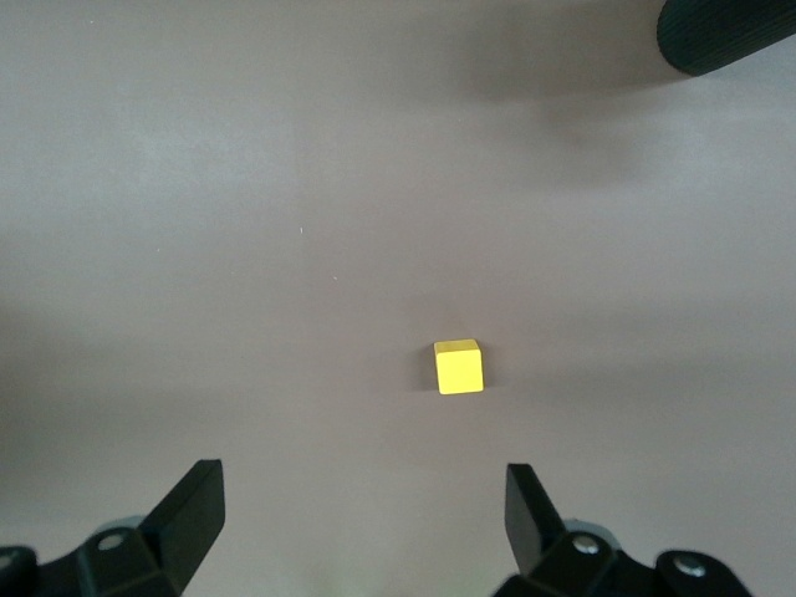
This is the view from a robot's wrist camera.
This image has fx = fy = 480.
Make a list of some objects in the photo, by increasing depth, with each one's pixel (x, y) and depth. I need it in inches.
1. dark green cylinder: [697, 37], 17.8 in
2. yellow cube: [459, 365], 21.2 in

